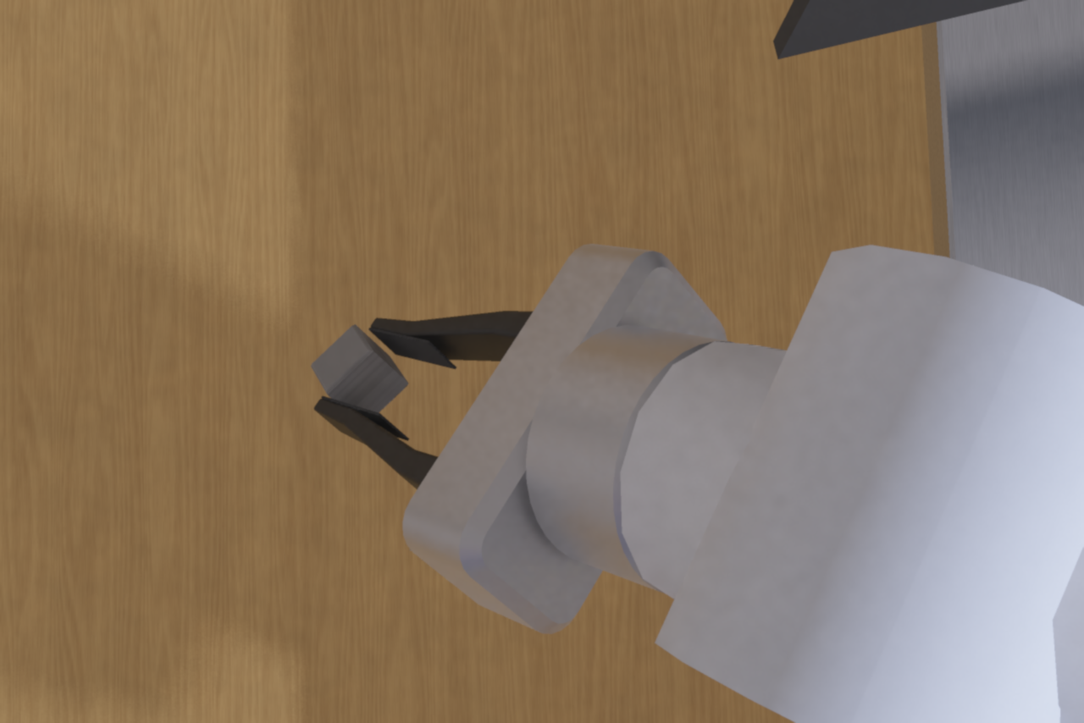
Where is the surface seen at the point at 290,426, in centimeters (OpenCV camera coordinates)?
(-24.0, 6.2, 131.7)

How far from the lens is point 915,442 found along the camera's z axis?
0.977ft

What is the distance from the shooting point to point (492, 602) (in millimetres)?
419

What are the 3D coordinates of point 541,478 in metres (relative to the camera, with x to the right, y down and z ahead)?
(0.000, 0.033, 0.393)

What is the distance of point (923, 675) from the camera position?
0.945 feet

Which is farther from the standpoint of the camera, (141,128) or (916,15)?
(141,128)

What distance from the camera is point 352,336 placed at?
1.725 feet

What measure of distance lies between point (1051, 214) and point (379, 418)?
34.2 centimetres

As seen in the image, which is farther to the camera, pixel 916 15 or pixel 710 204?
pixel 710 204

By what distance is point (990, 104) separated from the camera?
25.50 inches

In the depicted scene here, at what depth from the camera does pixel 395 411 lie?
1.319 metres

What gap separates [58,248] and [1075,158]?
3.258 feet

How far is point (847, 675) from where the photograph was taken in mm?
290

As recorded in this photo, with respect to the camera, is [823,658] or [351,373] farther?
[351,373]

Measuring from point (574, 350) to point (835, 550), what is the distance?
126mm

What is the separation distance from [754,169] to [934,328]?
1.062 metres

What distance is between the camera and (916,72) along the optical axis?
53.23 inches
